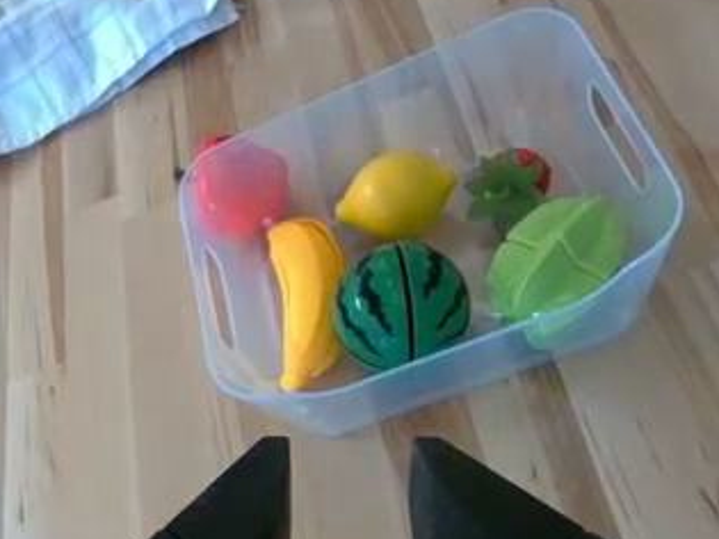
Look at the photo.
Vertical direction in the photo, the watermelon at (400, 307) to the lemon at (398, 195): up.
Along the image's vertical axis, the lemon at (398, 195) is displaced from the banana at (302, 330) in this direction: up.
